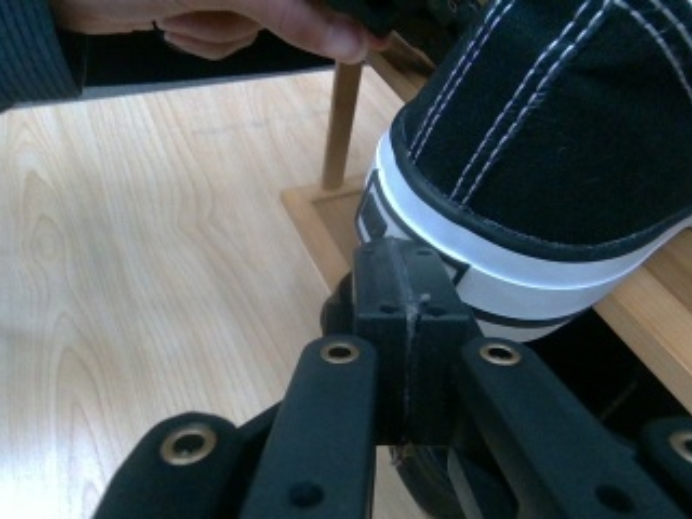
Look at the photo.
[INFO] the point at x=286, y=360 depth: 32.1 centimetres.
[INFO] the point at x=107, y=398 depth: 28.6 centimetres.
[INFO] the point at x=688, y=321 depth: 14.1 centimetres.
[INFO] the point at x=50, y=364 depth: 29.4 centimetres.
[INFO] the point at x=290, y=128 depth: 48.7 centimetres.
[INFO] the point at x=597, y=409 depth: 23.3 centimetres.
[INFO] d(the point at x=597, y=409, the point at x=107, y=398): 27.7 centimetres.
